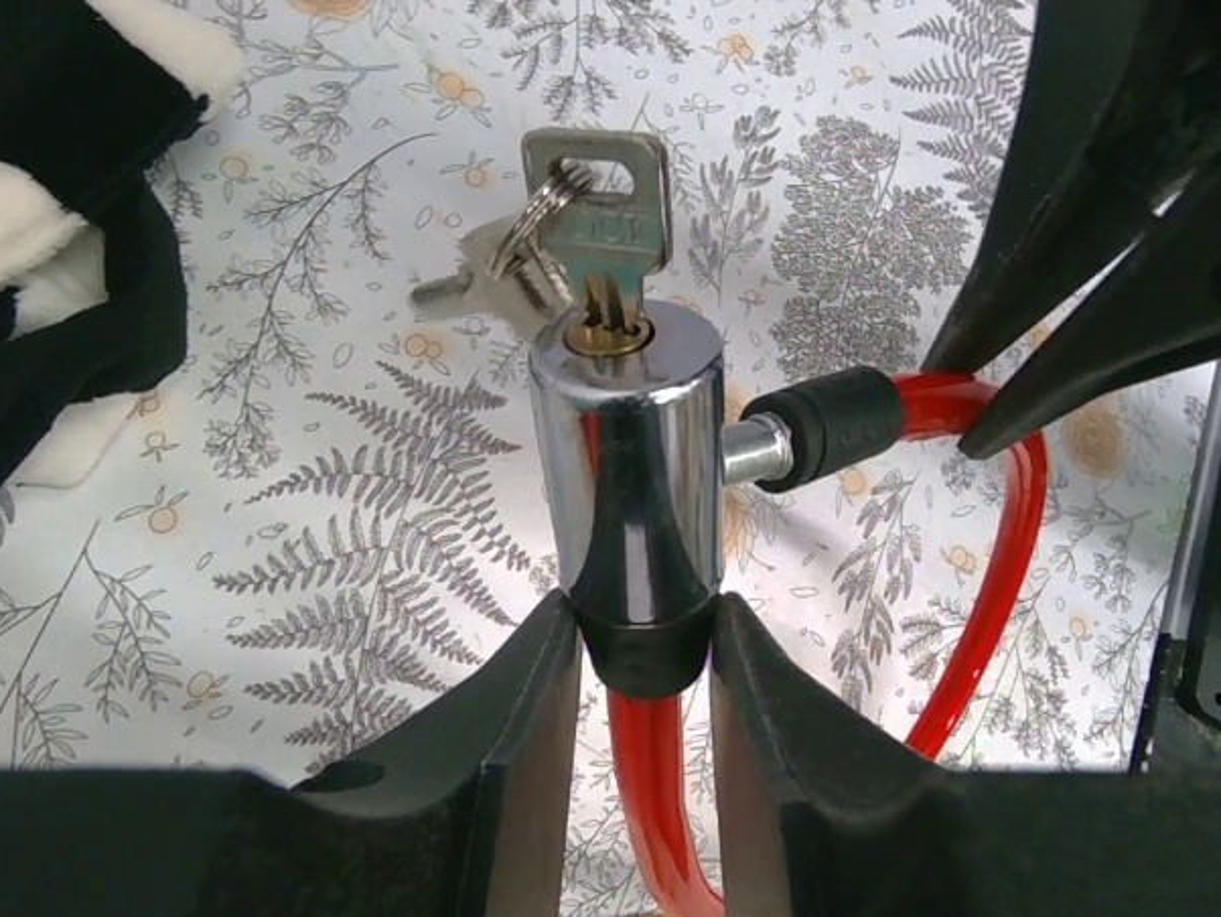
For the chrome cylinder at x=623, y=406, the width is 24 mm.
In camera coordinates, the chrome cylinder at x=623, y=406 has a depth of 108 mm.
